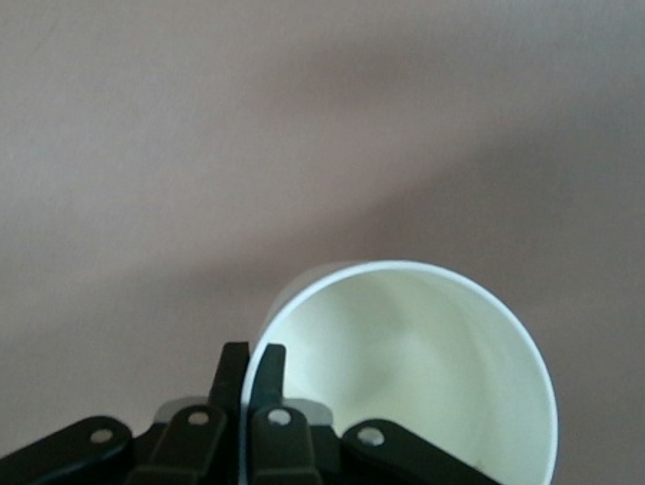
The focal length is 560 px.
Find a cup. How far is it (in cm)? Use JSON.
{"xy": [404, 343], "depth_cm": 21.0}
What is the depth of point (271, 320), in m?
0.146
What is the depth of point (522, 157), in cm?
26.8
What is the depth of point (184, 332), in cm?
27.9
